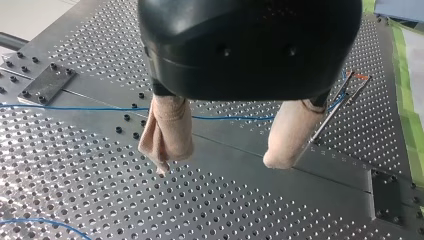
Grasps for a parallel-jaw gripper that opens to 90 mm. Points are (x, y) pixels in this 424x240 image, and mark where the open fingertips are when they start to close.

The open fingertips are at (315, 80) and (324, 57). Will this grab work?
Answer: No

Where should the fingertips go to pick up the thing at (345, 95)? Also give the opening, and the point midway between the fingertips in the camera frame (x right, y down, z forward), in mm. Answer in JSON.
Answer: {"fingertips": [[336, 81], [365, 98]], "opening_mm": 52, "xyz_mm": [214, -63, 483]}

